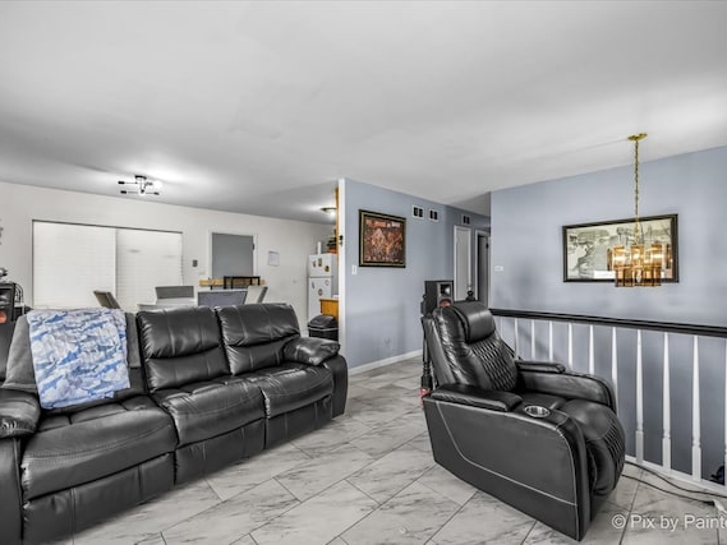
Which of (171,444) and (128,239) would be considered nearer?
(171,444)

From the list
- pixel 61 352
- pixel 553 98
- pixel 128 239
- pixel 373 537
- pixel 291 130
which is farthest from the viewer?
pixel 128 239

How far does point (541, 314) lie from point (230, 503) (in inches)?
104

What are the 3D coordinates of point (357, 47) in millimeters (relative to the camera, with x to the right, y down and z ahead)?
(-38, -1264, 2078)

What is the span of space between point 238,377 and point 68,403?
103 cm

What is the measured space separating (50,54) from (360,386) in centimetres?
386

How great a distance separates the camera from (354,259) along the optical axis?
492 centimetres

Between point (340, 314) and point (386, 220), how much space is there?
61.2 inches

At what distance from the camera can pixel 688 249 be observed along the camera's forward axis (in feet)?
13.5

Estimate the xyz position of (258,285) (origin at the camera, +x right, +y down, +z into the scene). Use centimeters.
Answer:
(-219, 27, 762)

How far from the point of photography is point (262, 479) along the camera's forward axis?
225 cm

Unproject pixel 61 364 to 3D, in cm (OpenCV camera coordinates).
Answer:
(-176, 54, 210)

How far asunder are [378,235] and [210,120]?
109 inches

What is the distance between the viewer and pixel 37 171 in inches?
173

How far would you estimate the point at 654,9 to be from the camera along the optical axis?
1.84 meters

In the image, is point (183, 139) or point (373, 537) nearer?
point (373, 537)

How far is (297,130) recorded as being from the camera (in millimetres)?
3263

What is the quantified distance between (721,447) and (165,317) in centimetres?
535

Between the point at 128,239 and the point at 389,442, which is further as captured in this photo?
the point at 128,239

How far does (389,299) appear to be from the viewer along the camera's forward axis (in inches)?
216

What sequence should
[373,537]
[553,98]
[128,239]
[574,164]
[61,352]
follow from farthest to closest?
1. [128,239]
2. [574,164]
3. [553,98]
4. [61,352]
5. [373,537]

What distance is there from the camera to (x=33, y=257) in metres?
5.14

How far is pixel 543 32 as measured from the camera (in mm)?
1989
